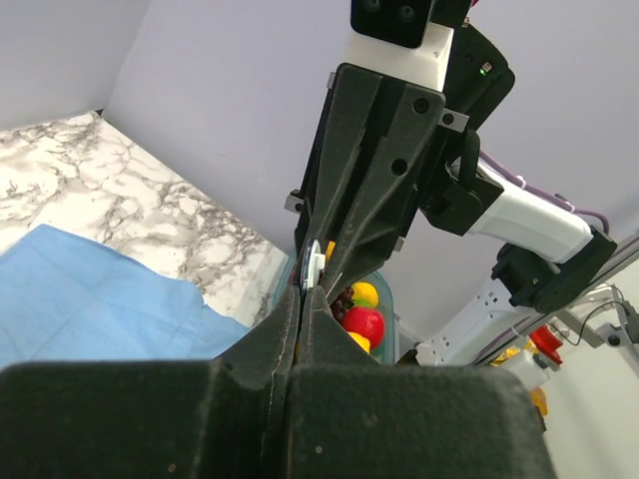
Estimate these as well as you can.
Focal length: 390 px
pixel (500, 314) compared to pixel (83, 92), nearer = Pixel (500, 314).
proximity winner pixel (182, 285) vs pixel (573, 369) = Pixel (182, 285).
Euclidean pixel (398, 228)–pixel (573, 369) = 1972 millimeters.
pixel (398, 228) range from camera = 225 millimeters.
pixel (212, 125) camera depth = 830 millimeters.
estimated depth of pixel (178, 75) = 794 millimeters.
